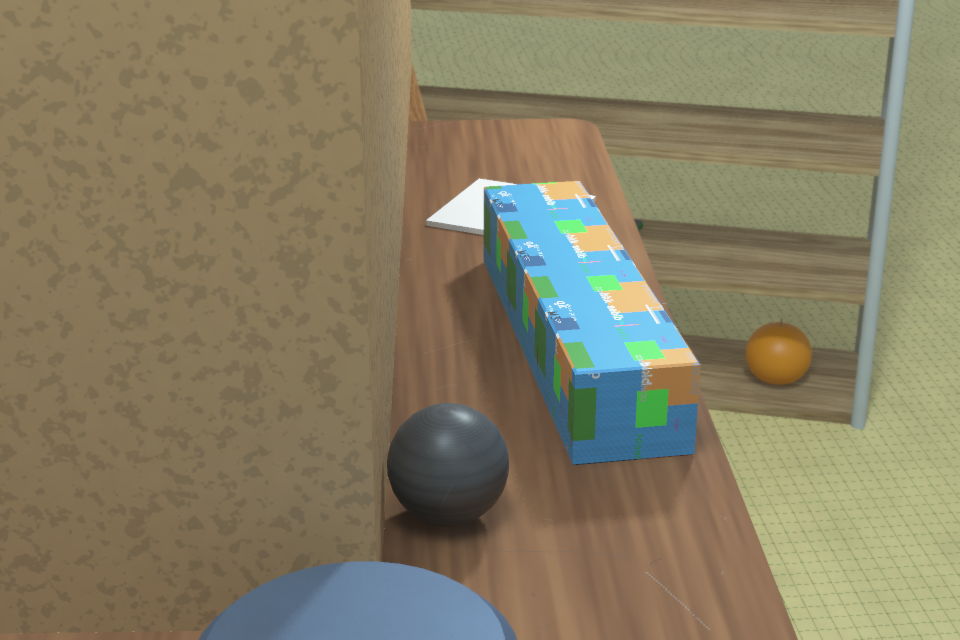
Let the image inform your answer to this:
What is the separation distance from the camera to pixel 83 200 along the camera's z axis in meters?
0.41

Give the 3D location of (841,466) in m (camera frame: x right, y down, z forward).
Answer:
(0.403, 0.163, 1.772)

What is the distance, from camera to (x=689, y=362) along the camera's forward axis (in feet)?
1.79

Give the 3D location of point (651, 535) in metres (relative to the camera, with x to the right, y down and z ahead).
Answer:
(0.056, 0.070, 0.516)

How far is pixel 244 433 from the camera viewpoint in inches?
17.38

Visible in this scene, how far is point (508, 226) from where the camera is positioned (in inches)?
26.03

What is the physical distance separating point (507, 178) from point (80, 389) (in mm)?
416

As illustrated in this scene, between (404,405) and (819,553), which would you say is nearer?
(404,405)

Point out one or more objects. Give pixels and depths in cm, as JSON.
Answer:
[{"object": "box", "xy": [589, 326], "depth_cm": 57.3}]

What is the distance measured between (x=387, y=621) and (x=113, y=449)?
0.306 ft

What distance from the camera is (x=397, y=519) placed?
52.5cm

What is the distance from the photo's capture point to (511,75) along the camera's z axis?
124.18 inches

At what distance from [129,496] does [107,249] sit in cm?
7.6

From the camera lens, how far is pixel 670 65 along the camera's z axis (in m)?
3.22

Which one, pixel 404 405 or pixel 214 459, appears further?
pixel 404 405

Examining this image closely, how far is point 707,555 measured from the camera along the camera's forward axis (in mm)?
505

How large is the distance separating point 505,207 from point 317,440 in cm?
25.8

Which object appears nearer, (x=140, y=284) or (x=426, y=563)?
(x=140, y=284)
